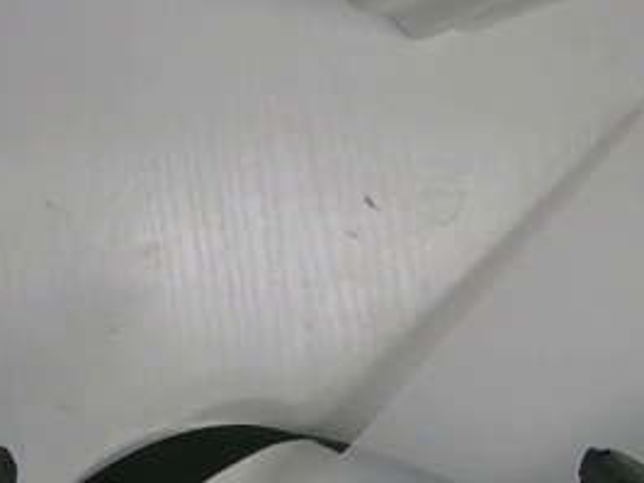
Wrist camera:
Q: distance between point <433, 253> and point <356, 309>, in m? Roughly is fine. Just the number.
0.04
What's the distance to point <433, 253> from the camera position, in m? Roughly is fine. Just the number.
0.35
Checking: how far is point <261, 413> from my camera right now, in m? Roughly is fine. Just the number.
0.33
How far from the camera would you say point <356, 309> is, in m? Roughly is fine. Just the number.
0.34
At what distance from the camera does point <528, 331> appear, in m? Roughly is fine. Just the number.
0.37
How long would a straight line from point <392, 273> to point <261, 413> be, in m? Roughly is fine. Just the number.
0.07
